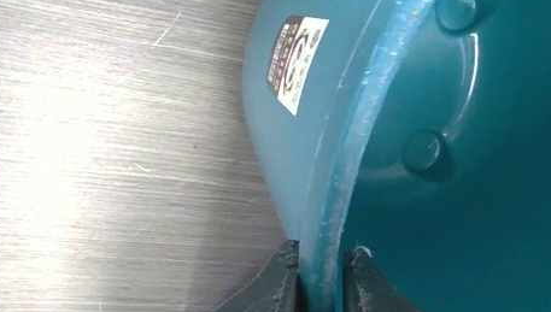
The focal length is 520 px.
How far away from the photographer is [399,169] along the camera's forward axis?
377 mm

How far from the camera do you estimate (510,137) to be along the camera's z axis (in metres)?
0.336

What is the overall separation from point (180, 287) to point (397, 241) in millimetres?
176

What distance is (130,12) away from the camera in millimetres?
343

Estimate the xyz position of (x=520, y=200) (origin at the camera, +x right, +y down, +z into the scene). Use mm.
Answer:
(156, 28, 316)

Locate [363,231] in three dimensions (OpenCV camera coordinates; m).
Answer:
(0.060, 0.051, 0.343)

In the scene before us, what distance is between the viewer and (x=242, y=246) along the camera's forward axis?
16.14 inches

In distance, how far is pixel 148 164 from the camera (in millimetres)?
375

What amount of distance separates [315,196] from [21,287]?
344 millimetres

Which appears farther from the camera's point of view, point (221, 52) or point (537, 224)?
point (221, 52)

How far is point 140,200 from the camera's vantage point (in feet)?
1.252

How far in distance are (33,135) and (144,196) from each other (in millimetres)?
80

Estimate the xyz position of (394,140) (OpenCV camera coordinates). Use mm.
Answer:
(87, -11, 373)

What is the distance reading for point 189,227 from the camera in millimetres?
396

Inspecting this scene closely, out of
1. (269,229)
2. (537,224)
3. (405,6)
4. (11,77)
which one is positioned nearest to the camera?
(405,6)

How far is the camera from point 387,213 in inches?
14.17

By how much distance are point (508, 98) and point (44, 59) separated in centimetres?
29.9

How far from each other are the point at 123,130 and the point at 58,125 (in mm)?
40

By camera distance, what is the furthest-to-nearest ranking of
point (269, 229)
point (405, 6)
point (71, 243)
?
point (269, 229)
point (71, 243)
point (405, 6)

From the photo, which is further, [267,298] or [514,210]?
[514,210]

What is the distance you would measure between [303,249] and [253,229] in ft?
0.973

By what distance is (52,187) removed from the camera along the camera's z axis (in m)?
0.367

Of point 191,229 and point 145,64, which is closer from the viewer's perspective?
point 145,64
